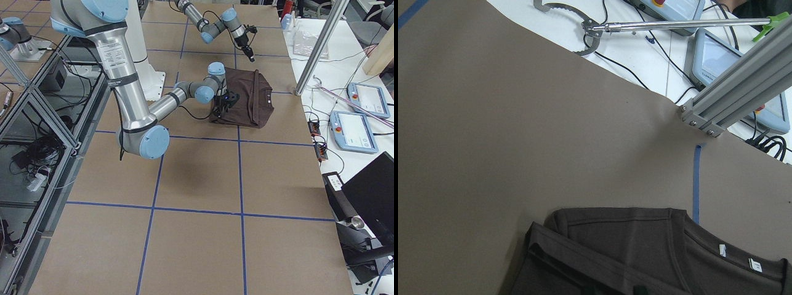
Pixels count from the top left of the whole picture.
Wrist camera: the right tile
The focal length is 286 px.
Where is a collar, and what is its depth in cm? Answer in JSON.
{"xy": [678, 240], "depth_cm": 32.9}
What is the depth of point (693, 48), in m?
0.750
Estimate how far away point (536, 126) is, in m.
0.319
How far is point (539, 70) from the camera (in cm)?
35.8
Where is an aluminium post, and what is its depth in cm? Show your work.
Position in the image: (730, 92)
Edge pixels: (734, 64), (766, 102)
Size in the image = √((766 − 734)² + (102 − 64)²) = 50 px
Actual size ≈ 6.5 cm
Depth = focal length × actual size ÷ size in the image = 286 × 6.5 ÷ 50 = 37.2 cm
